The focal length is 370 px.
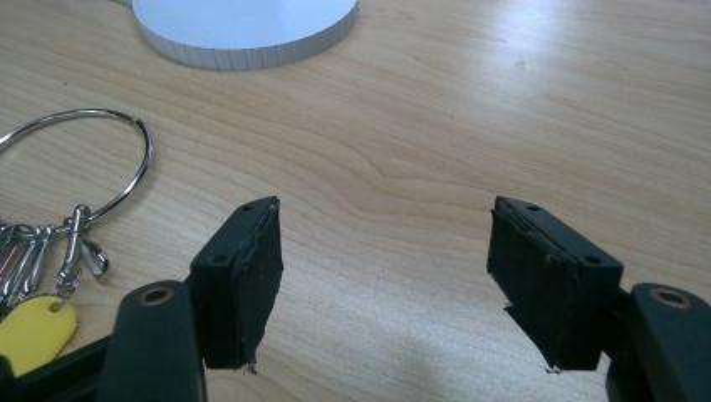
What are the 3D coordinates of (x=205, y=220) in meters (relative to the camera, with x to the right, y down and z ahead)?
(-0.071, 0.009, 0.174)

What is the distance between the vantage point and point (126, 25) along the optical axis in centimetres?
27.0

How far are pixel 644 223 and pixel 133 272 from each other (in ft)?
0.790

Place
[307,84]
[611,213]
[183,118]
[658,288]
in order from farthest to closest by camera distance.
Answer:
[307,84] → [183,118] → [611,213] → [658,288]

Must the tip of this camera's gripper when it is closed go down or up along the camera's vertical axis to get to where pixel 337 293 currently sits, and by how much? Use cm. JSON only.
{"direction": "down", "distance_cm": 3.3}

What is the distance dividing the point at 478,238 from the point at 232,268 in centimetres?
13.3

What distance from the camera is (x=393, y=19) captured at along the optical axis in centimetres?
28.3

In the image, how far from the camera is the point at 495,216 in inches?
3.74

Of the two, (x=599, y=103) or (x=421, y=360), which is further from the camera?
(x=599, y=103)

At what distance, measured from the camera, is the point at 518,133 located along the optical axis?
0.213 m

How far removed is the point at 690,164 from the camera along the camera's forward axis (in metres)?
0.202

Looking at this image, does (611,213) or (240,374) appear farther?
(611,213)

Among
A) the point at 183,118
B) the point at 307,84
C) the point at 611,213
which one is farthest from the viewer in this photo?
the point at 307,84

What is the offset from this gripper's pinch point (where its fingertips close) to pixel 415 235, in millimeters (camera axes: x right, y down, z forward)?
(19, 10, 59)

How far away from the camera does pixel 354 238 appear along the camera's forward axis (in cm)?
17.0

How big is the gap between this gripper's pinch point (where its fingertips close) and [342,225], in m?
0.063

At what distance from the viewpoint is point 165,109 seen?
217 mm

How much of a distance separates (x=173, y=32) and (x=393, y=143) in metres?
0.167

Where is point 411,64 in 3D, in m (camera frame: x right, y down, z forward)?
(0.039, -0.093, 0.249)

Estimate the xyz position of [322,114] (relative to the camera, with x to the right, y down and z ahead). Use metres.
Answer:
(-0.019, -0.051, 0.218)

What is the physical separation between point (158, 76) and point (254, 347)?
0.733 feet

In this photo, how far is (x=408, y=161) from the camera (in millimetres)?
198

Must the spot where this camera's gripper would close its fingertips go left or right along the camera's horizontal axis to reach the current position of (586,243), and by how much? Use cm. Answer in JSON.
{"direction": "right", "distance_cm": 3.8}

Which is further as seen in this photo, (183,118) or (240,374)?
(183,118)

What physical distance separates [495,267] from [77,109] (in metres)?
0.241

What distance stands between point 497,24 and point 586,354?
27.9 cm

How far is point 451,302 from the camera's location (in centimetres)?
15.3
